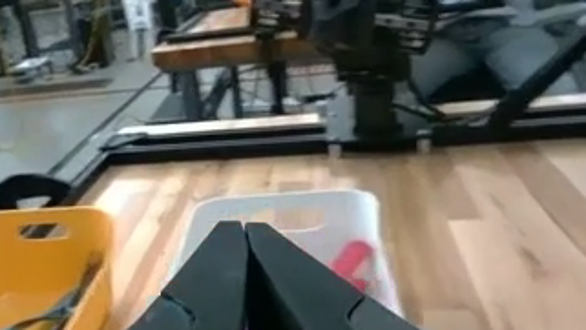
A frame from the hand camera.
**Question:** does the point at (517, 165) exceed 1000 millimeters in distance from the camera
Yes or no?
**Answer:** no

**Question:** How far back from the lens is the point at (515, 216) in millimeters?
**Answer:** 592

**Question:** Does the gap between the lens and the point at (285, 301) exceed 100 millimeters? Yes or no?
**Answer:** no

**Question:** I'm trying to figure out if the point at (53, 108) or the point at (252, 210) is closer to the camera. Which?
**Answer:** point at (252, 210)

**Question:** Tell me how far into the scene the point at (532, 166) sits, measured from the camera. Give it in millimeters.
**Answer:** 695

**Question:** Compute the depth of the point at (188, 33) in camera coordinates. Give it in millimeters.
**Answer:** 1963

